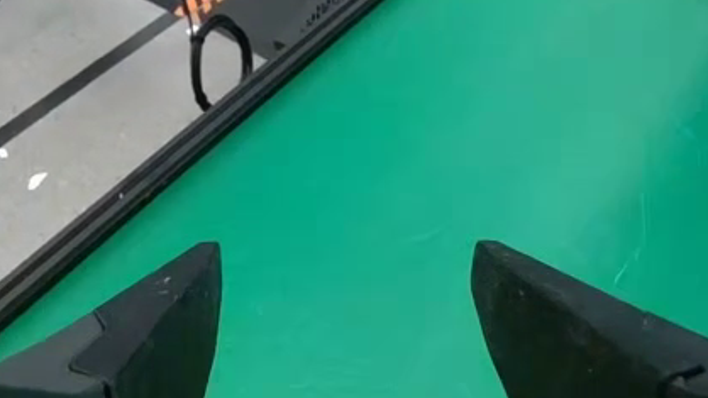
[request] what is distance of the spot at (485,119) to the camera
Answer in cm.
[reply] about 46.7 cm
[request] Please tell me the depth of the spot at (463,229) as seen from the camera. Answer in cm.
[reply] about 40.7 cm
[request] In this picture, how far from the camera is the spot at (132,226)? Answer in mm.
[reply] about 402 mm
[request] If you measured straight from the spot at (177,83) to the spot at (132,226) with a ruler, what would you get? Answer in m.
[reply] about 1.502 m
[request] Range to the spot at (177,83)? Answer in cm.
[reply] about 178.2 cm
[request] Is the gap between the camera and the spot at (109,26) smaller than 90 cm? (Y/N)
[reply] N
